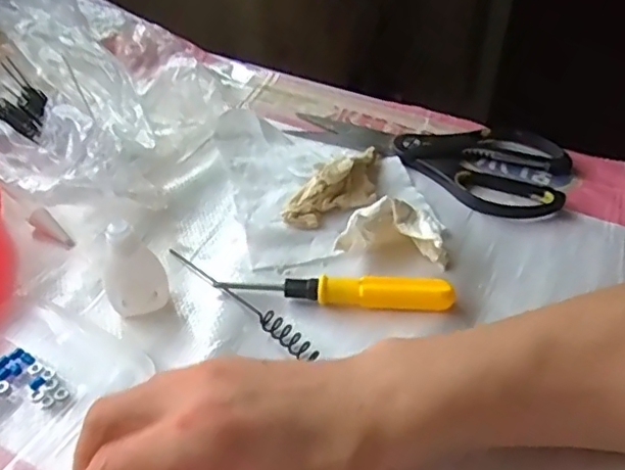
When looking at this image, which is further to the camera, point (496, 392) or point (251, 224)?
point (251, 224)

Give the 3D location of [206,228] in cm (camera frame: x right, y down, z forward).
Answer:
(-7.5, -0.5, 42.8)

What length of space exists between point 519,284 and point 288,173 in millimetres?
185

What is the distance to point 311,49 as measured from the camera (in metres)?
1.384

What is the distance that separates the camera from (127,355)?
0.344 meters

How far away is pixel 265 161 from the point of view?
1.551 ft

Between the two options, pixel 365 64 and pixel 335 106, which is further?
pixel 365 64

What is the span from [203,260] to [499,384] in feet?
0.722

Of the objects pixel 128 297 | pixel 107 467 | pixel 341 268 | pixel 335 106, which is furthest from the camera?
pixel 335 106

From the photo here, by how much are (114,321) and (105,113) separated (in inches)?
7.69

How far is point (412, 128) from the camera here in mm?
517

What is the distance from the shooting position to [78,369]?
1.099ft

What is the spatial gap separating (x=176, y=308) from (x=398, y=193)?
18.8cm

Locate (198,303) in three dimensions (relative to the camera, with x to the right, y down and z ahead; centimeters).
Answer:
(-7.2, 4.4, 38.2)

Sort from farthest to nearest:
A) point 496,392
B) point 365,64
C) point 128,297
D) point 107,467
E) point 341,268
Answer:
1. point 365,64
2. point 341,268
3. point 128,297
4. point 496,392
5. point 107,467

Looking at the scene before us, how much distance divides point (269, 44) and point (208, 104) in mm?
863

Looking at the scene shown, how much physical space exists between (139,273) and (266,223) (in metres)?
0.101

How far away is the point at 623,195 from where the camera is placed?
0.448 meters

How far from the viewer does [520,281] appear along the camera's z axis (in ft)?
1.273

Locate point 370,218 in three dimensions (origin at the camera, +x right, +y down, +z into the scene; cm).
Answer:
(3.7, -1.1, 38.5)

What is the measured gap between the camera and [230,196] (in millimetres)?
448

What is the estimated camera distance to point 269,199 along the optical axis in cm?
44.5
